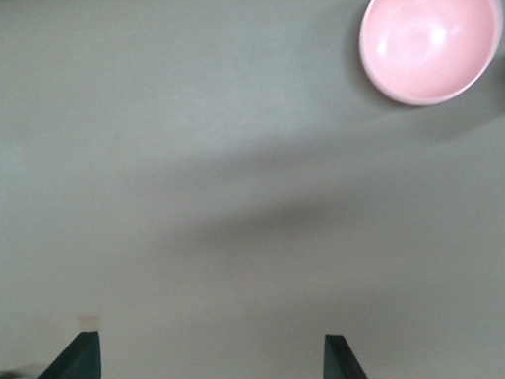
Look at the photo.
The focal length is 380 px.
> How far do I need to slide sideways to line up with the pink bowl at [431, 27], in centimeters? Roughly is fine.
22 cm to the right
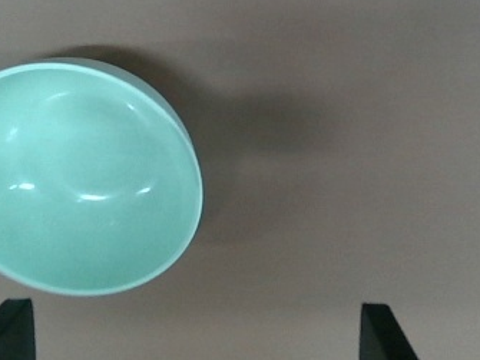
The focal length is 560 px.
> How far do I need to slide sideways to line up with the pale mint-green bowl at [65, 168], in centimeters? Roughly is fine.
9 cm to the left
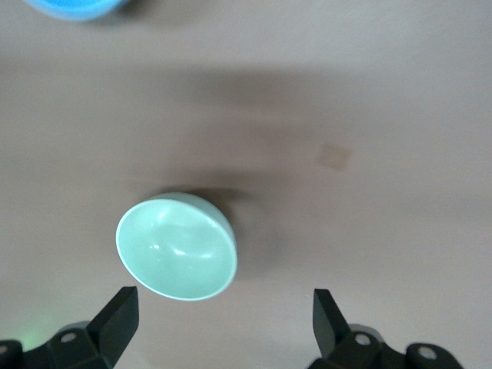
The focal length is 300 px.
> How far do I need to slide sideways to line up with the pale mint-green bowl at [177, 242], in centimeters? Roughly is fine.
7 cm to the left
